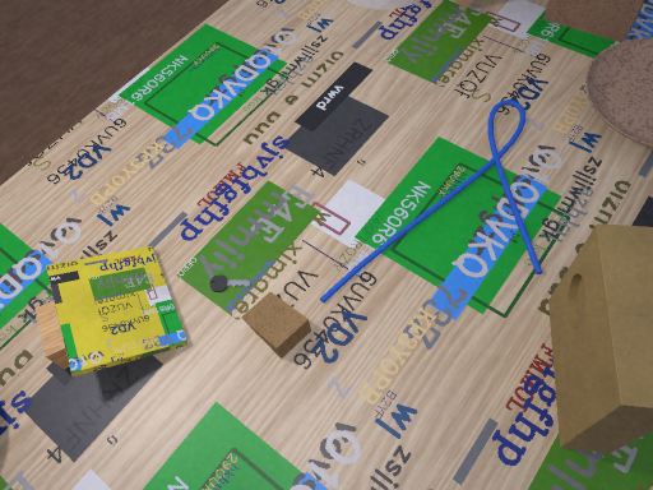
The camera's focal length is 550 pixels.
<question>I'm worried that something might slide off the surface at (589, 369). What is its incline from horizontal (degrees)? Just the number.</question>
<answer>90</answer>
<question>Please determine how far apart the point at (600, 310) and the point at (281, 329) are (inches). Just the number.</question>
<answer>11</answer>
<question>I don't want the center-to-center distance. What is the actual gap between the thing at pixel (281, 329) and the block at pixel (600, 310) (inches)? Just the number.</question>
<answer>9</answer>
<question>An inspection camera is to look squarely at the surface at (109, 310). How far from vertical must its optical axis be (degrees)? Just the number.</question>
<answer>22</answer>
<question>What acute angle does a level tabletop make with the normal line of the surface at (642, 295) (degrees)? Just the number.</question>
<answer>90</answer>
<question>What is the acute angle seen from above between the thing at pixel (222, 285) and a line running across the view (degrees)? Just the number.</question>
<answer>6</answer>
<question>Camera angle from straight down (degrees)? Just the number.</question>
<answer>31</answer>
